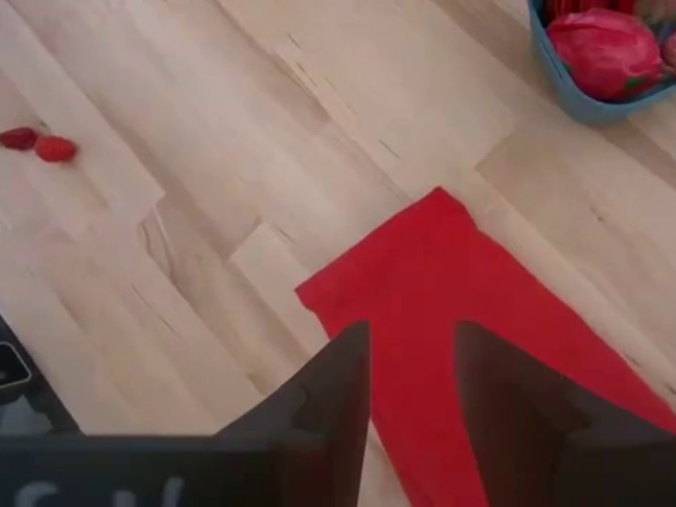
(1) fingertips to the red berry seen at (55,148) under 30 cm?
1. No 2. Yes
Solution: 1.
